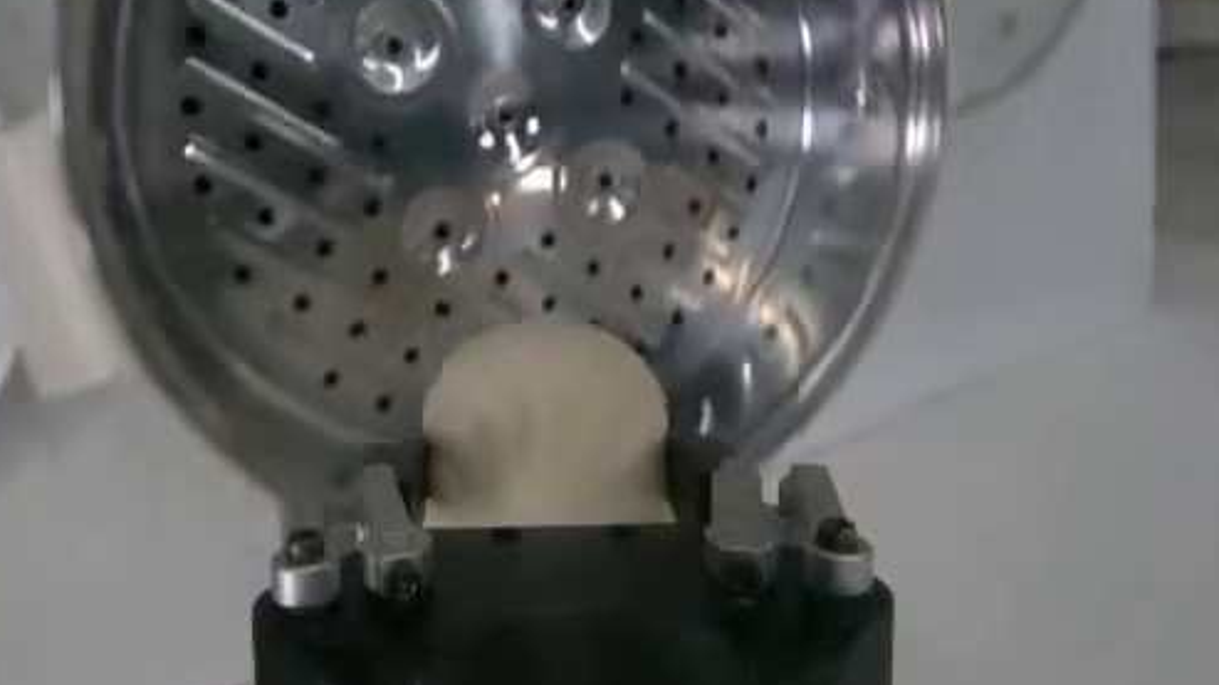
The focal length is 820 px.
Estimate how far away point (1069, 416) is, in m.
0.667
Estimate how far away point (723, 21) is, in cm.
34.2
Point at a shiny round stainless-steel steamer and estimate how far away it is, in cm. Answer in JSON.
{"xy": [503, 68], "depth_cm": 31.7}
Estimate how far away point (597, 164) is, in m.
0.335
